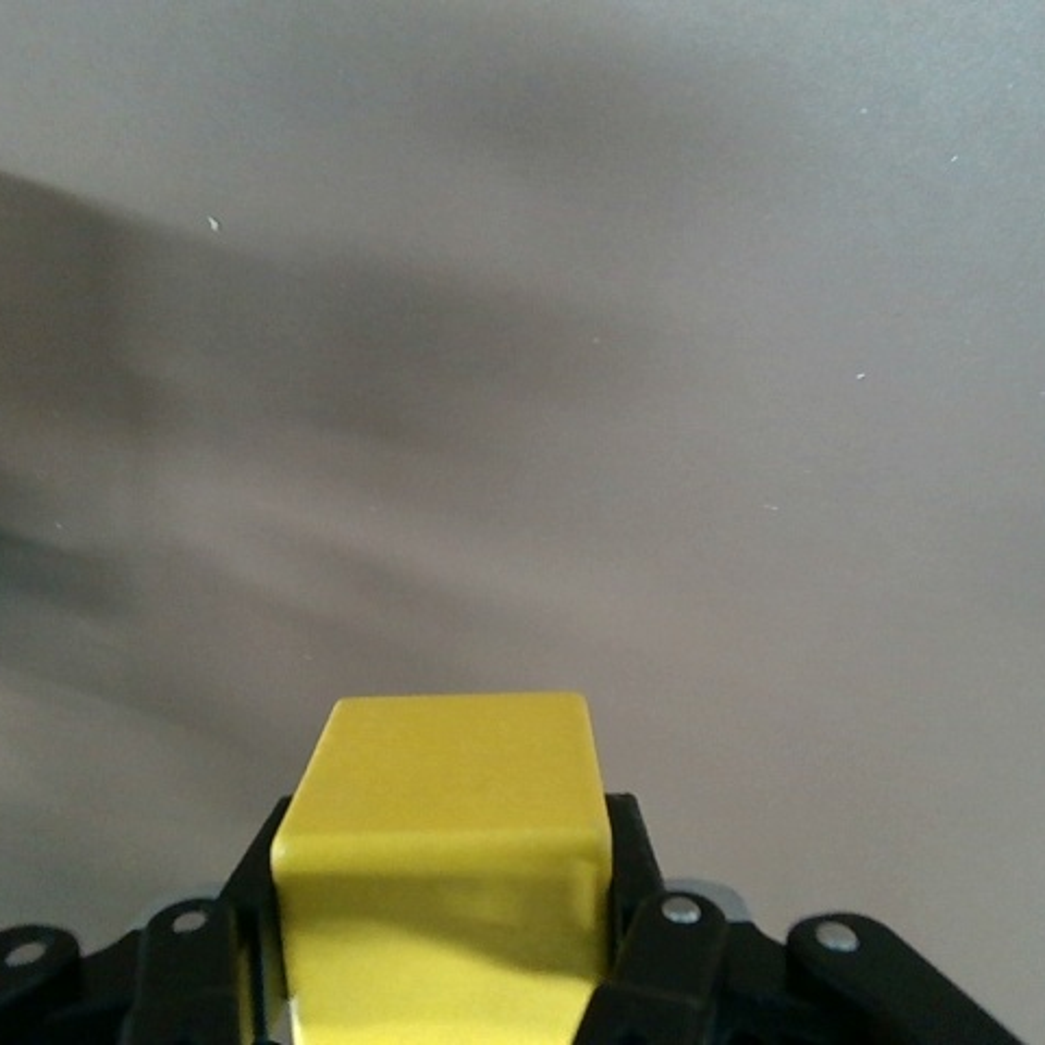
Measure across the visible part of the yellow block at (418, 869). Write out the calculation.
True size ≈ 4.8 cm
Edges: (273, 869), (610, 869)
Size in pixels = 610 − 273 = 337 px
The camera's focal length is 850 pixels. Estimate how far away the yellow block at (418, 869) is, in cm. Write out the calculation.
Distance = focal length × true size / size in pixels = 850 × 4.8 / 337 = 12.1 cm
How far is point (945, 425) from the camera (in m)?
0.372
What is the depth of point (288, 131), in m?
0.379
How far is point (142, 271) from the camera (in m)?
0.431
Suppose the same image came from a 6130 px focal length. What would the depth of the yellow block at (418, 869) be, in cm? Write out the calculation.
Distance = focal length × true size / size in pixels = 6130 × 4.8 / 337 = 87.3 cm
